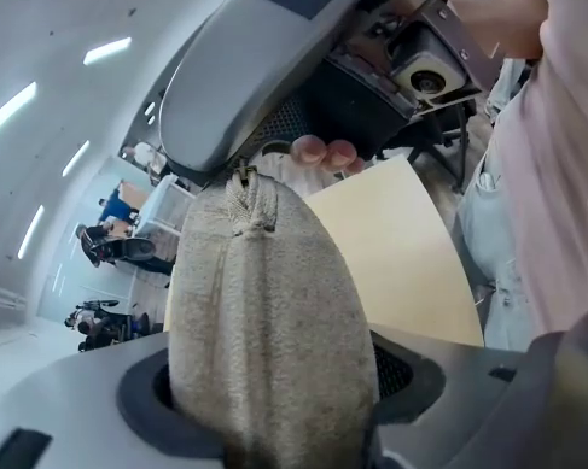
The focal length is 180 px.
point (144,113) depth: 3250 mm
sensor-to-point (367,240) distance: 347 mm
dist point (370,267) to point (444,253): 132 mm
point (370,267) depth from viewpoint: 325 mm
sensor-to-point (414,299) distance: 260 mm
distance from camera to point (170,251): 2825 mm
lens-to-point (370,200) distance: 373 mm
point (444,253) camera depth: 258 mm
